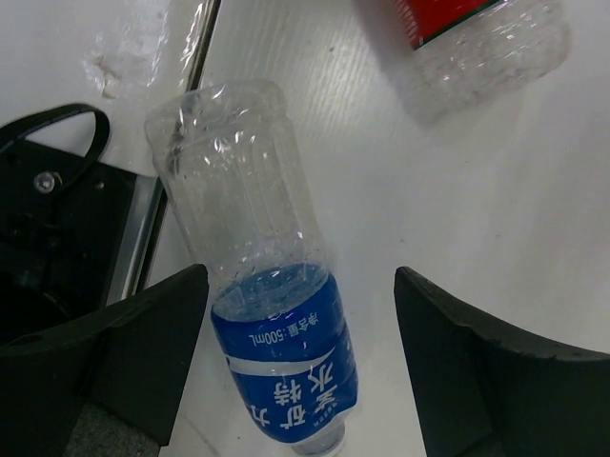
need to line the fingers up with the red-label bottle at (477, 39), which way, left or right?
Answer:
right
Give the along-axis distance from the fingertip plane to the blue-label bottle at (262, 287). (Unit: millimetres) Leave out the unit.
Answer:
12
On which side, left or right, of the fingers is the blue-label bottle at (262, 287)?
Answer:
left
How far should the end effector advance along its axis to be level with the red-label bottle at (477, 39) (millimetres)? Leave out the unit.
Answer:
131
